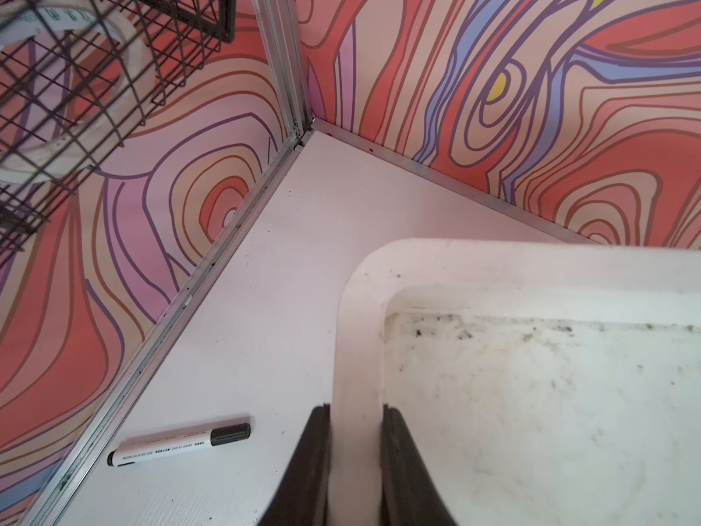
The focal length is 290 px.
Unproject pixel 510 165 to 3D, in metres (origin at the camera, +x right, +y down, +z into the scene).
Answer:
(0.212, -0.121, 0.386)

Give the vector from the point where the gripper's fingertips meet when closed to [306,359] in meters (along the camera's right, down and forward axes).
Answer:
(-0.053, 0.057, 0.254)

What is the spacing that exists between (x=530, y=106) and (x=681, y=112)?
122 mm

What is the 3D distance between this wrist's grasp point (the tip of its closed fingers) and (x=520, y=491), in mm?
68

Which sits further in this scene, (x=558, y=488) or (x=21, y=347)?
(x=21, y=347)

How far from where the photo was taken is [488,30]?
282 mm

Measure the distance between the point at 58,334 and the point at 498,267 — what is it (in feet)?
1.299

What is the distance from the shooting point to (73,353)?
0.316 meters

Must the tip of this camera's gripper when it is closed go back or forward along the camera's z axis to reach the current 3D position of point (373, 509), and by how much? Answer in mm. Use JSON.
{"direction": "back", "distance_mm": 37}

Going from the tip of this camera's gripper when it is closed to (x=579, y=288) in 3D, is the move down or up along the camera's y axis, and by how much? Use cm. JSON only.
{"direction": "up", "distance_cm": 4.1}

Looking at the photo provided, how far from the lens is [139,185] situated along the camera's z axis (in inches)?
11.89

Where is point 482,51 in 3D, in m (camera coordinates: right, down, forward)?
(0.136, -0.205, 0.299)

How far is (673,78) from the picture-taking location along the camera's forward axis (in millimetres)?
247

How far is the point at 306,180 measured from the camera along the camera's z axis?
1.411 feet

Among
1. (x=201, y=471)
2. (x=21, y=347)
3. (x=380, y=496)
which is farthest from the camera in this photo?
(x=201, y=471)

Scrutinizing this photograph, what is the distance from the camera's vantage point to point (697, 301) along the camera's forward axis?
0.095 m

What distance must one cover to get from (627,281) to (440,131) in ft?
1.152

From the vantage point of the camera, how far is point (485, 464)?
0.108m

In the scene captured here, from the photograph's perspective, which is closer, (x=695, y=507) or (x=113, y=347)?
(x=695, y=507)

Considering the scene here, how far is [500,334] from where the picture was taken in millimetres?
117

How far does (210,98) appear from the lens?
336mm

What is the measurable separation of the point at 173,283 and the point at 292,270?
17.4 cm

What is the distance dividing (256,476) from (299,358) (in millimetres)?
117

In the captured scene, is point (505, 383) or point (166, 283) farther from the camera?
point (166, 283)

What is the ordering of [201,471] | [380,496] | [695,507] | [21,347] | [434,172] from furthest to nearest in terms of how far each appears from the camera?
[434,172] → [201,471] → [21,347] → [695,507] → [380,496]

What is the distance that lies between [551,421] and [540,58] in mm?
314

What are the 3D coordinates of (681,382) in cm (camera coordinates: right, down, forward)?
(12.8, 4.3, 11.3)
